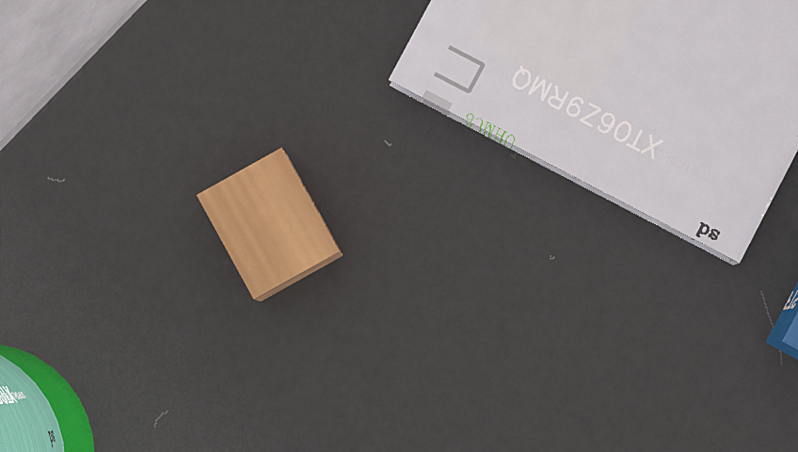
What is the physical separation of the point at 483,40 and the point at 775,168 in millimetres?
103

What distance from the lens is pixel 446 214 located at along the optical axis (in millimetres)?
505

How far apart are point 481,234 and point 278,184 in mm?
70

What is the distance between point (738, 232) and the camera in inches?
19.31

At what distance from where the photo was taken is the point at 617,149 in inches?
19.44

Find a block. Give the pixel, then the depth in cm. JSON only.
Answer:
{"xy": [269, 225], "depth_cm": 48.6}

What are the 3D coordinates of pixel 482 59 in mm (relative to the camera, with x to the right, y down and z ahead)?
(27, -54, 497)

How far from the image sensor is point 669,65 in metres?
0.496

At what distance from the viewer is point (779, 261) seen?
501 mm

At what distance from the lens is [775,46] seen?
49.5 cm

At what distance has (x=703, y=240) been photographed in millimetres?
490

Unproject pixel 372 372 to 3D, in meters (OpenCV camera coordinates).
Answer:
(-0.009, 0.048, 0.501)

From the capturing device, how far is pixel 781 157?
49.2cm

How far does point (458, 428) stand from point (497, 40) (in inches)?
5.02
